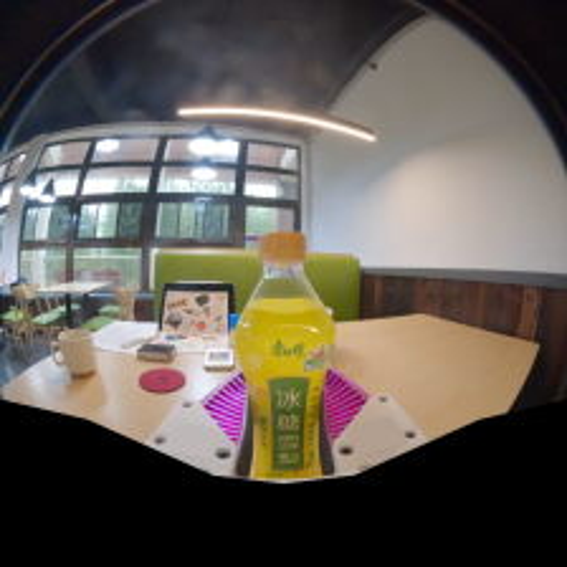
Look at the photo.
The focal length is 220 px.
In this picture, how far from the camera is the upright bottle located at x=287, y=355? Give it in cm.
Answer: 9 cm.
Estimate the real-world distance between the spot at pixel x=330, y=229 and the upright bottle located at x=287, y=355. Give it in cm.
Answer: 253 cm.
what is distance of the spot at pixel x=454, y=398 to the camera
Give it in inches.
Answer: 9 in.
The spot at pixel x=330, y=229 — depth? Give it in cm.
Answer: 248 cm.
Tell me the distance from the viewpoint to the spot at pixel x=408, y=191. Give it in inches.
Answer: 50 in.
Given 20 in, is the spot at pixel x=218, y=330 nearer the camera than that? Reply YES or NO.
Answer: NO.
